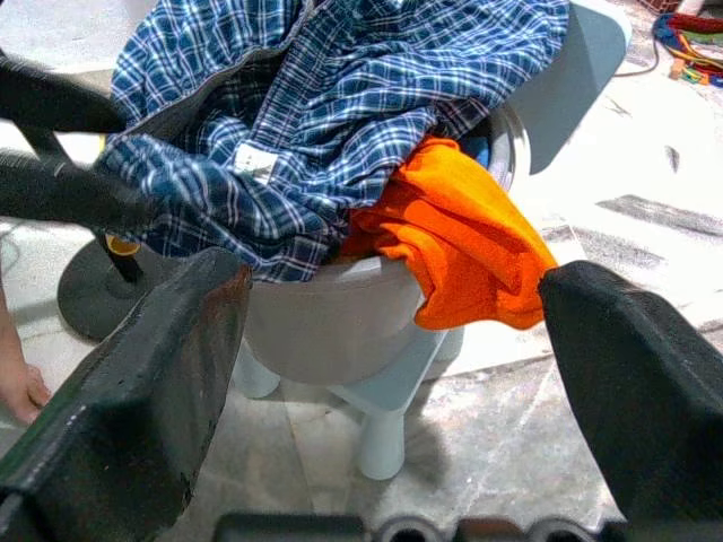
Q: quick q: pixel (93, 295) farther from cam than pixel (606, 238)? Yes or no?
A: No
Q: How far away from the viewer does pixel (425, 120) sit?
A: The depth is 322 mm.
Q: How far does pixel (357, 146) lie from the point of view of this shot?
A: Approximately 314 mm.
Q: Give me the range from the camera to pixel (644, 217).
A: About 1139 mm from the camera.
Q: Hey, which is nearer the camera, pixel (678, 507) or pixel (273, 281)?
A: Pixel (678, 507).
